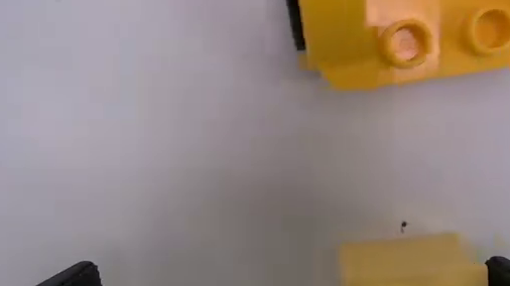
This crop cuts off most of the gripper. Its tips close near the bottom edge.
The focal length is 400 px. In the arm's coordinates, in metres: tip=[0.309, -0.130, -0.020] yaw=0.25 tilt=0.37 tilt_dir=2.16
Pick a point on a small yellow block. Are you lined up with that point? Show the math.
Small yellow block: at (417, 280)
Going straight down, the gripper lands at: (297, 260)
Offset right in the picture: about 0.028 m
Offset up in the picture: about 0.004 m
Picture right, in the arm's axes = (cos(yaw), sin(yaw)) = (cos(0.25), sin(0.25)) = (0.969, 0.247)
Picture up, in the arm's axes = (-sin(yaw), cos(yaw)) = (-0.247, 0.969)
Move = offset right * picture right + offset up * picture up = 0.028 * (0.969, 0.247) + 0.004 * (-0.247, 0.969) = (0.026, 0.011) m
New position = tip + move = (0.309, -0.130) + (0.026, 0.011) = (0.335, -0.119) m
Distance to move = sqrt(0.026^2 + 0.011^2) = 0.028 m
Lined up (within 0.02 m)? 0.028 >= 0.02, so no
